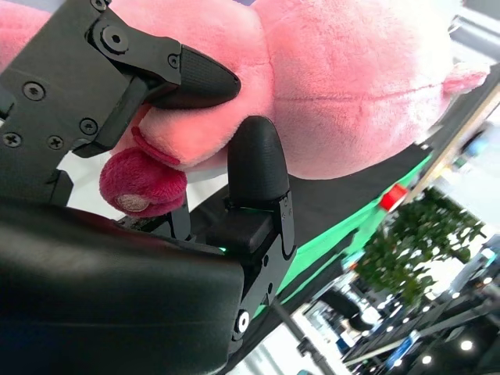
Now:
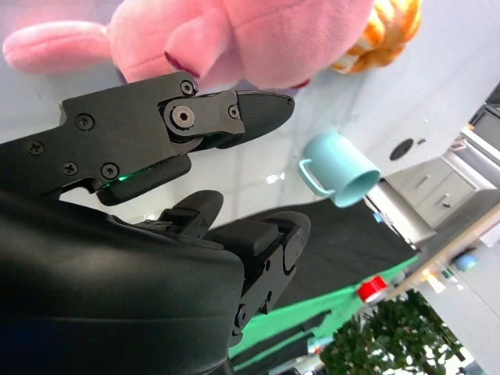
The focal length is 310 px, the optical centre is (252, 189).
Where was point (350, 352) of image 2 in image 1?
[380, 259]
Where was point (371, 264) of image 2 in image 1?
[389, 173]
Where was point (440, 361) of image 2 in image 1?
[464, 244]
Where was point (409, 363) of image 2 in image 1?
[436, 253]
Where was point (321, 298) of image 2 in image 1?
[346, 221]
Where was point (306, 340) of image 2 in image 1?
[340, 260]
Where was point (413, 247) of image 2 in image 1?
[424, 146]
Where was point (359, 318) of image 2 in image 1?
[382, 226]
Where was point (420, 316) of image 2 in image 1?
[439, 209]
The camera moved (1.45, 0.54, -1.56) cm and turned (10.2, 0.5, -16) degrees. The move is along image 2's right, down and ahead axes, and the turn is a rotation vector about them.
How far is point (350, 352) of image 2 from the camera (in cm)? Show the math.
Match in image 1: (380, 259)
Lens distortion: small
With the camera's turn undone = (380, 259) rotated by (-10.2, -0.5, 16) degrees = (352, 354)
Shift in x = 352 − 350 = 2 px, too small to triangulate
Depth ≈ 371.2 cm
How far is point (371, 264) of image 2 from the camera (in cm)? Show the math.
Match in image 1: (389, 173)
Lens distortion: small
With the camera's turn undone = (389, 173) rotated by (-10.2, -0.5, 16) degrees = (380, 266)
Shift in x = 380 − 371 = 9 px, too small to triangulate
Depth ≈ 94.0 cm
